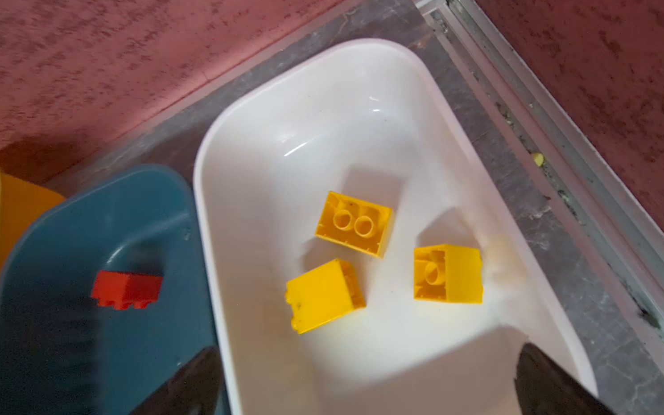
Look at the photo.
Operator: How much distance separates the camera from the spot at pixel (29,404), in inches? Just the number.
Robot: 9.3
Operator: How far is the spot at pixel (29,404) to the spot at pixel (455,154), in inches? Just the number.
Robot: 12.8
Operator: Is the distance from the camera to the spot at pixel (508,178) smaller than the distance from the camera to the spot at pixel (455,154)? Reply YES or NO.
Robot: NO
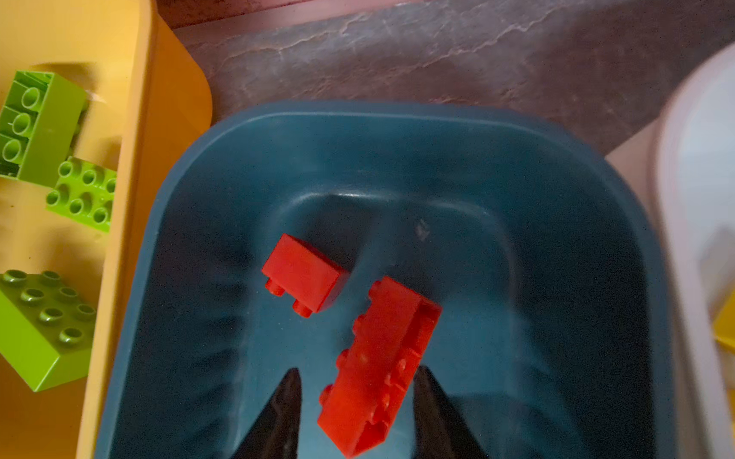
Operator: How much distance separates the camera from the spot at pixel (269,369), in inches? Just the number.
Robot: 5.9
Operator: How far is the spot at pixel (472,339) to the spot at pixel (455,40), in inches? Just the number.
Robot: 6.2
Operator: Is the distance from the camera to the spot at pixel (162,90) smaller than the distance from the camera to the spot at pixel (585,99)? Reply YES or NO.
Robot: YES
